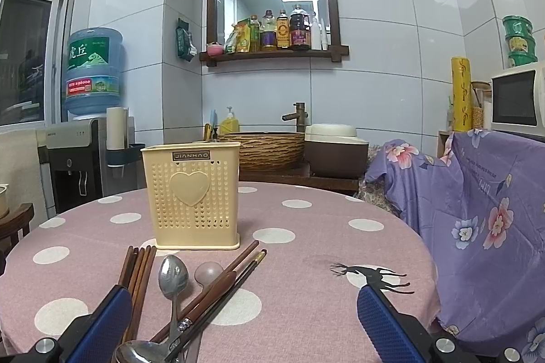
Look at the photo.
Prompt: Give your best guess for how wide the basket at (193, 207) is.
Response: Around 13.1 cm, I'd say.

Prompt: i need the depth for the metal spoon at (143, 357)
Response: Roughly 18.3 cm.

